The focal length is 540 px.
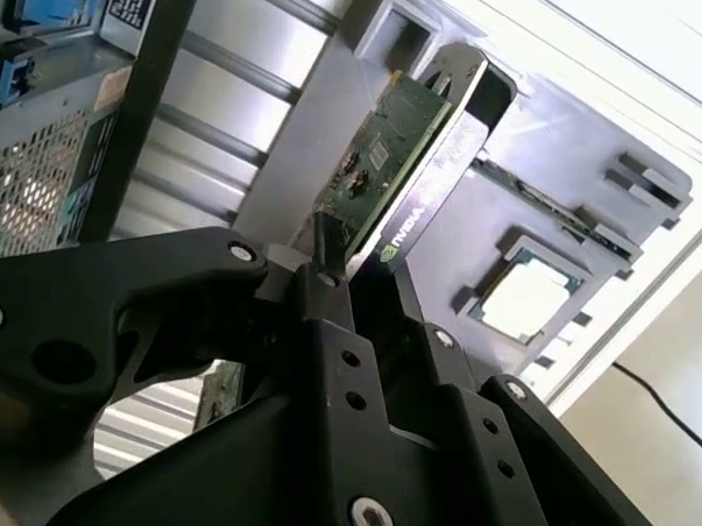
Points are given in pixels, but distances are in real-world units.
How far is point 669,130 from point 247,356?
29.1cm

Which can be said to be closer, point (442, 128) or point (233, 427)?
point (233, 427)

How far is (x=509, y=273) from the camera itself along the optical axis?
31.5 cm

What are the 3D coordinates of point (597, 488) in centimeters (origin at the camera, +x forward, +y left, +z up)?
(9.1, -4.2, -3.8)

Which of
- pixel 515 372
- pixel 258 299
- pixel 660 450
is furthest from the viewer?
pixel 660 450

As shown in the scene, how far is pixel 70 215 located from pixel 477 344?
25.1 centimetres

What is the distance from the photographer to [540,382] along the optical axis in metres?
0.380

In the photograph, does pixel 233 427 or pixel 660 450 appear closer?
pixel 233 427

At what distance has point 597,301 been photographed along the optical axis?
1.146 feet

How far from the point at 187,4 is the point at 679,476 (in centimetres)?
194.7

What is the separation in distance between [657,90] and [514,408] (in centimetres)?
25.5

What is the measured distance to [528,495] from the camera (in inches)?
3.07

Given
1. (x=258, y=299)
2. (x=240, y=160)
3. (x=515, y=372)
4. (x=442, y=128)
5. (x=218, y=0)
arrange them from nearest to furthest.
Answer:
(x=258, y=299)
(x=442, y=128)
(x=218, y=0)
(x=240, y=160)
(x=515, y=372)

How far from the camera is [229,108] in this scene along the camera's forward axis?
284mm

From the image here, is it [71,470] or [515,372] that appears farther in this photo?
[515,372]

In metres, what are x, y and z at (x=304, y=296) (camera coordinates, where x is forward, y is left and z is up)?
(0.105, 0.009, -0.007)

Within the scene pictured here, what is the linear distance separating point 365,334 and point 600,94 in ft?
0.755

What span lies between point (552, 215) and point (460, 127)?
8.04 inches

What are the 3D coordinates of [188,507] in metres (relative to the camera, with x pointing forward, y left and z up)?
(0.060, 0.019, -0.028)

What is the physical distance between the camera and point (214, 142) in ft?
0.958

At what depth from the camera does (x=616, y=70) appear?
0.285 meters

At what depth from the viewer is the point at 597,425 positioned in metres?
1.549

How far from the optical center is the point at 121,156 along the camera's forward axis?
0.273 m
